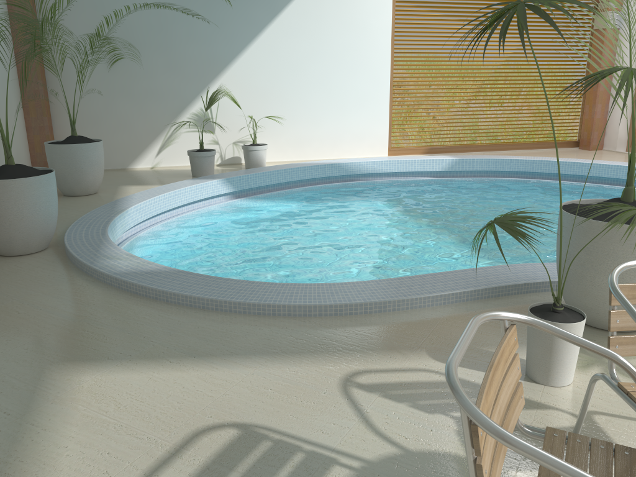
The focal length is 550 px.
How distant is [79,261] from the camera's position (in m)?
4.11

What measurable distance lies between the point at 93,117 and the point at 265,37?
2.92m

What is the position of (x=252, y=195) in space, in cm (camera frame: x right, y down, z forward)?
(-95, -63, 798)

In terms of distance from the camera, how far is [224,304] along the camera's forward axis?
3341mm

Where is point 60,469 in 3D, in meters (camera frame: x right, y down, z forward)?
(-0.94, 0.84, 2.01)

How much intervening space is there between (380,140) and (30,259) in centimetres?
658

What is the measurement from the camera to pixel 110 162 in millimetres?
8594

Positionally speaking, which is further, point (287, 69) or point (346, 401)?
point (287, 69)

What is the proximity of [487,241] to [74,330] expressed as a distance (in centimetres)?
404

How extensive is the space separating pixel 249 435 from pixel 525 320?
1.19m

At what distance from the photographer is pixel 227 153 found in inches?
356

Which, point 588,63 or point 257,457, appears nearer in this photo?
point 257,457

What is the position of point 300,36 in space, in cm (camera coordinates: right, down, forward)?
(-27, -325, 884)

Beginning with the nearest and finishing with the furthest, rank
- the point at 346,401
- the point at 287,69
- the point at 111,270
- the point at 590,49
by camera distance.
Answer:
the point at 346,401, the point at 111,270, the point at 287,69, the point at 590,49

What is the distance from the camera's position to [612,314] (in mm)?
1902

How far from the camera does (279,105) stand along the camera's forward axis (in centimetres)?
905

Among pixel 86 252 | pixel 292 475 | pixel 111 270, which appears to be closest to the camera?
pixel 292 475

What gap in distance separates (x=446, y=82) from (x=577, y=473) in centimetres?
1650

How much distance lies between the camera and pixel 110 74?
8259mm

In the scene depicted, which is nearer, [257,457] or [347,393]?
[257,457]

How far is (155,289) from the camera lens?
3.53 metres

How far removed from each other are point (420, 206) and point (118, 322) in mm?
4799

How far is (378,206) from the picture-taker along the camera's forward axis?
7.23m
